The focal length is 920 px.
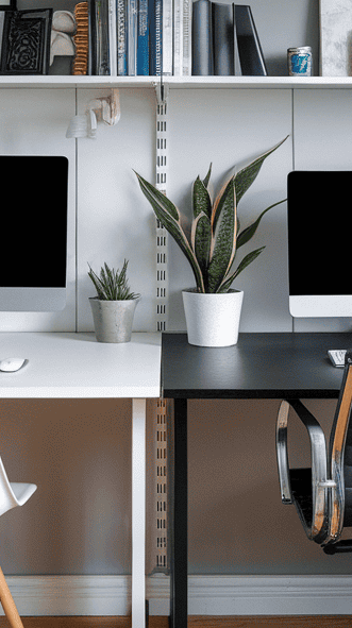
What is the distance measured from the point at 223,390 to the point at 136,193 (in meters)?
0.84

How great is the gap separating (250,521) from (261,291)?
2.15 feet

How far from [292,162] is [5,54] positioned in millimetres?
863

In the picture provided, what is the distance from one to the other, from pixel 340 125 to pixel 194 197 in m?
0.49

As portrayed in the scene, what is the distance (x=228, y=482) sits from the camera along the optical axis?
2.71 meters

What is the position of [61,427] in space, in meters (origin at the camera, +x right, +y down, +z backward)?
(-0.33, 0.32, -2.67)

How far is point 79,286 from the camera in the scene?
2.63m

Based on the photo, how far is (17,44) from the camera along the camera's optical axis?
7.91 ft

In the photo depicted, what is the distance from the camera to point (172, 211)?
2453 mm

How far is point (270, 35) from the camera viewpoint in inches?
100

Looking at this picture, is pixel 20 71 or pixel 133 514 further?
pixel 20 71

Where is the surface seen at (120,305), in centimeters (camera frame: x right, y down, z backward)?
(-15, -3, -242)

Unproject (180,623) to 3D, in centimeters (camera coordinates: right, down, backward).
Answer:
(1, 67, -211)

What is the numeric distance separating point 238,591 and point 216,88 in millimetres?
1425

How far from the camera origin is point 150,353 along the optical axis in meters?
2.34

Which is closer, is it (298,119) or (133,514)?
(133,514)

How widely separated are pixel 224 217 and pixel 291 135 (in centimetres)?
36

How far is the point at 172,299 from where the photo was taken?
263 centimetres

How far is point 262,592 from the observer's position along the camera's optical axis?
273 centimetres

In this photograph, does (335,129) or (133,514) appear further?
(335,129)

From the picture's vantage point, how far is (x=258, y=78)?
233 centimetres
